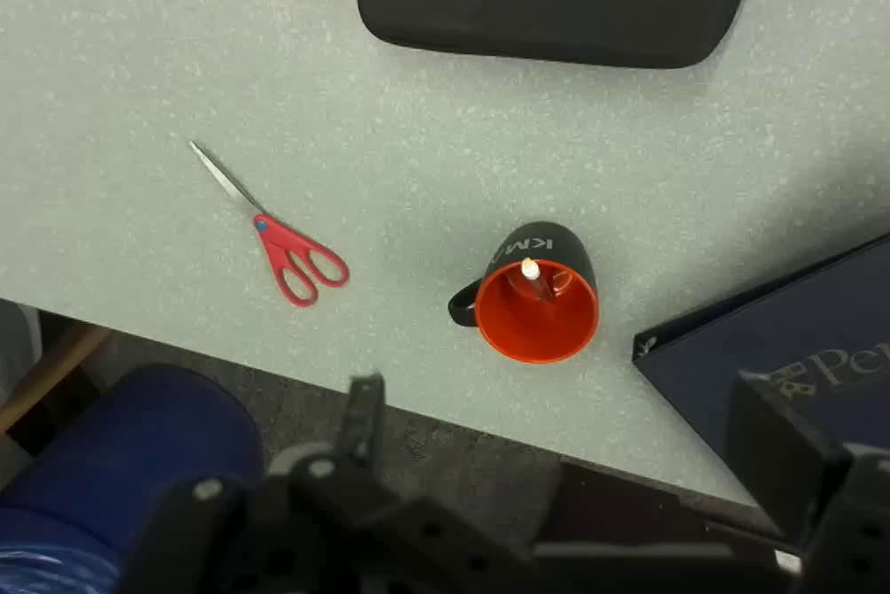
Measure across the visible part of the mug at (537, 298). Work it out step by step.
True size ~ 9.4 cm
Endpoints: (492, 257), (586, 343)
Apparent size = sqrt((586 - 492)**2 + (343 - 257)**2) = 127 px
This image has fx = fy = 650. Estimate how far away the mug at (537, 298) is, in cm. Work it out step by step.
Depth = focal length * true size / apparent size = 650 * 9.4 / 127 = 48.1 cm
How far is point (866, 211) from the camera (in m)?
0.467
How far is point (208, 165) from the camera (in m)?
0.553
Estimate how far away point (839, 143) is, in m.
0.447
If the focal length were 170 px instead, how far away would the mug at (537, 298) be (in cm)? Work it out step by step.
Depth = focal length * true size / apparent size = 170 * 9.4 / 127 = 12.6 cm
